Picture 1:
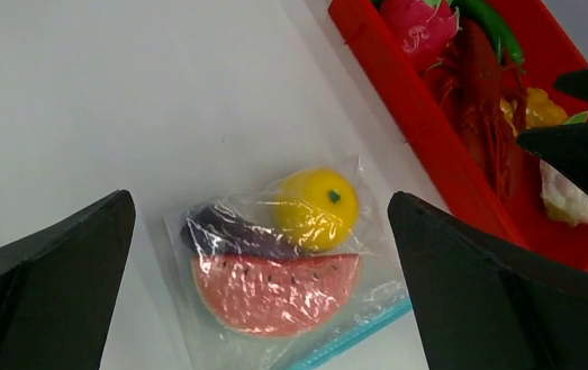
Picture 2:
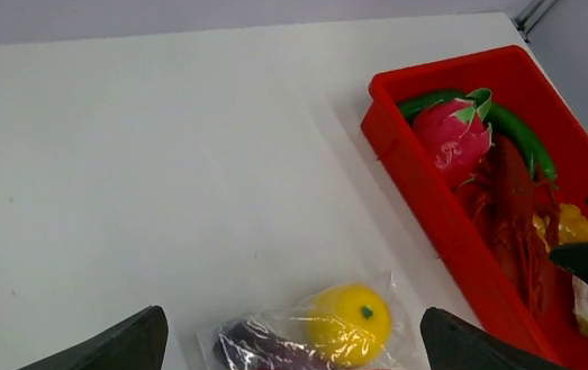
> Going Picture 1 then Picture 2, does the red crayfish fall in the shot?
yes
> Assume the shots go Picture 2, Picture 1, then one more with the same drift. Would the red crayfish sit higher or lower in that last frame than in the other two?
higher
